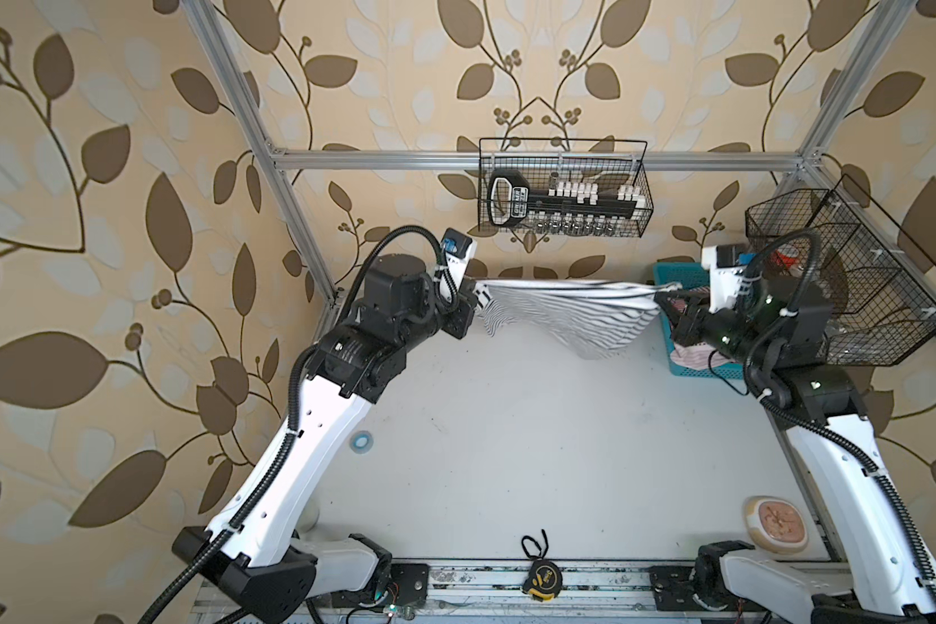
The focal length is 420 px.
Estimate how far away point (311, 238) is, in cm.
111.8
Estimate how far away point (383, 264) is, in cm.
46.6
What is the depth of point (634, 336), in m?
0.799
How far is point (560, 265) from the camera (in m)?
1.196
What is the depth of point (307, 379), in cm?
43.8
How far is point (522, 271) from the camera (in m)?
1.208
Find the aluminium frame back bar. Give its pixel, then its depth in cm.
(271, 161), 92.8 cm
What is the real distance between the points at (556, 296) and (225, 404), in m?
0.690
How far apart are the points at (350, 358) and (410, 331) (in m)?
0.086
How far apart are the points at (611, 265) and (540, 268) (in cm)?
20.2
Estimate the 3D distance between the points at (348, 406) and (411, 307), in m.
0.130
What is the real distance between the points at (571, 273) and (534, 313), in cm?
41.8
